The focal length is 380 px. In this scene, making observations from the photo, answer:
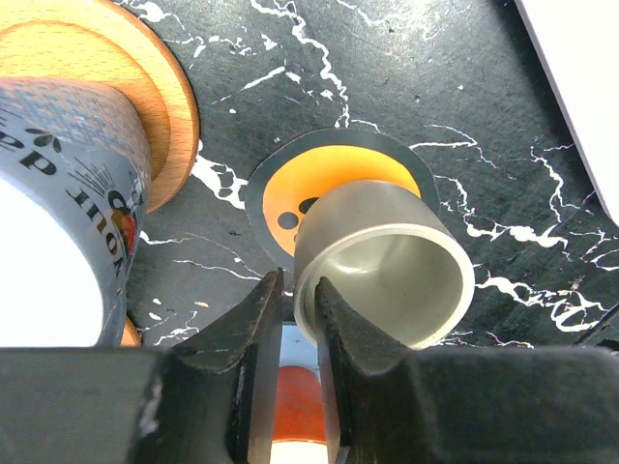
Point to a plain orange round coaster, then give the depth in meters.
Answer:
(116, 77), 0.138 meters

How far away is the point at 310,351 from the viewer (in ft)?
0.755

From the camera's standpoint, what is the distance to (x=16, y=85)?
0.093 metres

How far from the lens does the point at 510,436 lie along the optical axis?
0.097 ft

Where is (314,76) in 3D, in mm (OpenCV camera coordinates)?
(5, -62, 148)

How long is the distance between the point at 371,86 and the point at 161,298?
0.150 m

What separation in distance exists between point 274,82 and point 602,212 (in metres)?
0.174

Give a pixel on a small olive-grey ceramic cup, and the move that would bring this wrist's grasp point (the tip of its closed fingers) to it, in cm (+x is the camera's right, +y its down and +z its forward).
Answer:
(387,261), offset (4.2, -0.6, 3.2)

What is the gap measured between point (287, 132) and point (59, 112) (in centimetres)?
8.7

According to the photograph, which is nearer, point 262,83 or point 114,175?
point 114,175

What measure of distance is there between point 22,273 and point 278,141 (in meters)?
0.108

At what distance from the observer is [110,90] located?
0.435ft

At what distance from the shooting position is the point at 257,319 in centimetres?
9.5

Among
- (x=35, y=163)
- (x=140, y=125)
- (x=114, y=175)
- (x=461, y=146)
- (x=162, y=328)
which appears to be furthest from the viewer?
(x=162, y=328)

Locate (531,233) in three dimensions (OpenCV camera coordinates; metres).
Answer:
(0.118, -0.001, 0.194)

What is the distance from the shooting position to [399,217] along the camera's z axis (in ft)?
0.410

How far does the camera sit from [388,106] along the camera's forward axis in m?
0.156

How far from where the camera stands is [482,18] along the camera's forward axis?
0.139 m

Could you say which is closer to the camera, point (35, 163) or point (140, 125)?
point (35, 163)
